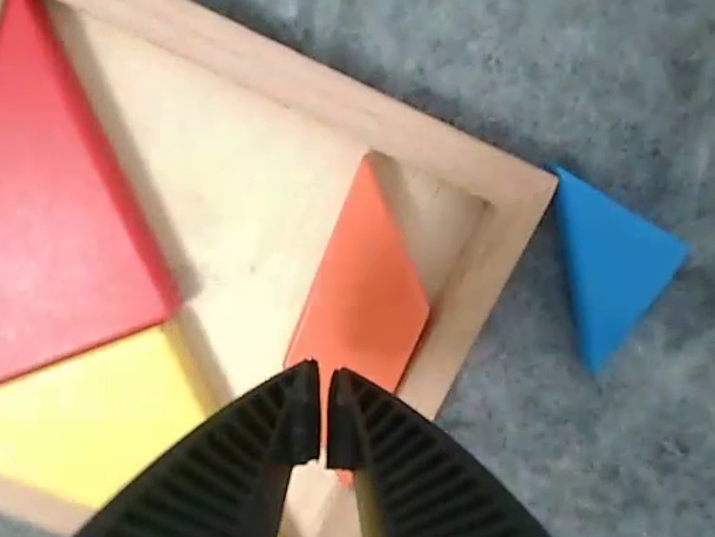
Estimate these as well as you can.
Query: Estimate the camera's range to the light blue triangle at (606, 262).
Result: 137 mm.
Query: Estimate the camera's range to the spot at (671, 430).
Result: 154 mm.
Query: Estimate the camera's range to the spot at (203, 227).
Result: 141 mm.
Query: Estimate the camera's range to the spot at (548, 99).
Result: 136 mm.
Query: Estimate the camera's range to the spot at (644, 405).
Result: 152 mm.
